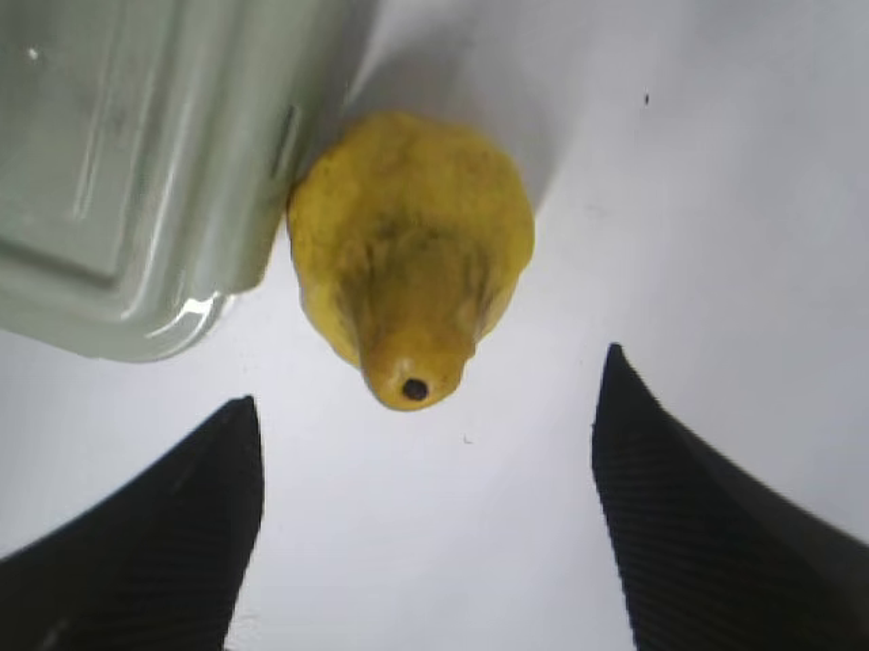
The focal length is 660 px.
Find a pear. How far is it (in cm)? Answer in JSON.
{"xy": [409, 259], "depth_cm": 15.5}
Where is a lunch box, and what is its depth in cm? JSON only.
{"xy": [137, 163], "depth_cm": 15.8}
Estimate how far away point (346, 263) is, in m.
0.162
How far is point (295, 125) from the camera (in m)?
0.166
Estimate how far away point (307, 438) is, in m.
0.251
